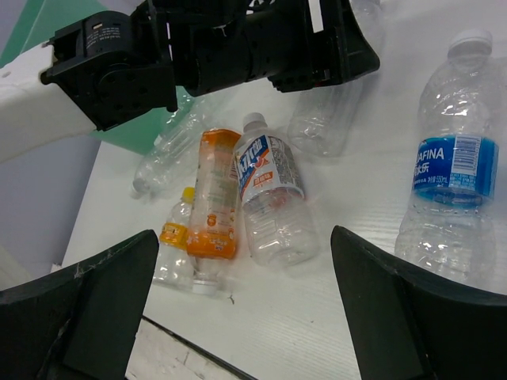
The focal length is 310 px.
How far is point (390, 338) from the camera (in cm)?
8.4
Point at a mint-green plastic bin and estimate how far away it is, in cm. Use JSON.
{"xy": [43, 16], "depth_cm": 38.9}
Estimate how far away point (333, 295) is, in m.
0.316
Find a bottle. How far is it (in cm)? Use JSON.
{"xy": [282, 237], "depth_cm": 31.5}
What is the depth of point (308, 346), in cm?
31.8
